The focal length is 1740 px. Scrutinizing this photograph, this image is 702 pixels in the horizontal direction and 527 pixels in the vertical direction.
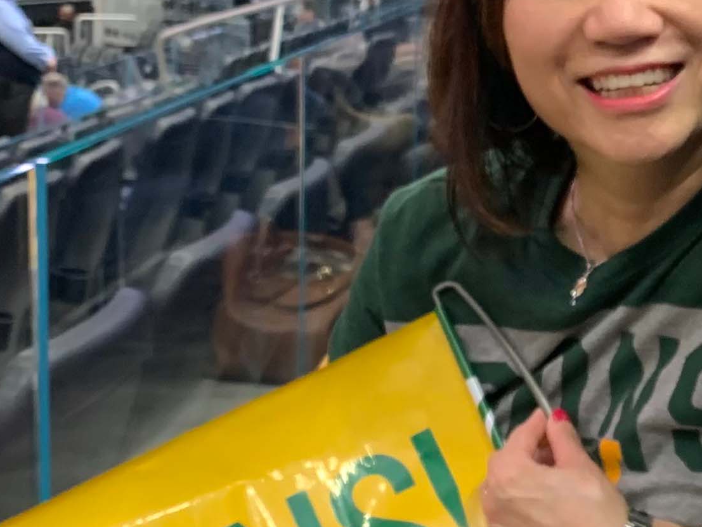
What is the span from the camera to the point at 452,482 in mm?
1617

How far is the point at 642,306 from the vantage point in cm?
153

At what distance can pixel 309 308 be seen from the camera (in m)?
3.88

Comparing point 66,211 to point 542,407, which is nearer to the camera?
point 542,407

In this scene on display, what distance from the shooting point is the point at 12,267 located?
2756 mm

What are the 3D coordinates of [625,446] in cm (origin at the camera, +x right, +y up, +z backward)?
(24, -16, -153)

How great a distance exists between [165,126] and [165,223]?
23cm

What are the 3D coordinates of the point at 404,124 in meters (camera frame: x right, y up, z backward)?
(0.14, 0.37, -4.64)

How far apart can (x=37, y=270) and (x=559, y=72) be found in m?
1.47

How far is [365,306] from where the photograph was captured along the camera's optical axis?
179 centimetres

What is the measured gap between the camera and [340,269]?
394 cm

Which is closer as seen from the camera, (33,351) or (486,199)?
(486,199)

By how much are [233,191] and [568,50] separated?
7.68 feet

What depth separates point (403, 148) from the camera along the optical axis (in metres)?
4.59

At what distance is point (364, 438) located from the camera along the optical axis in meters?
1.63

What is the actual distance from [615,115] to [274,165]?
250 cm

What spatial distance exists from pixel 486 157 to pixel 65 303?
1.47 metres

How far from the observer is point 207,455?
1.63 metres

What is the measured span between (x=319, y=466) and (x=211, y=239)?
79.6 inches

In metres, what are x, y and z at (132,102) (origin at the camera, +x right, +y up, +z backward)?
(-0.79, 0.58, -6.37)

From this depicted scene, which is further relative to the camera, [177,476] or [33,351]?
[33,351]
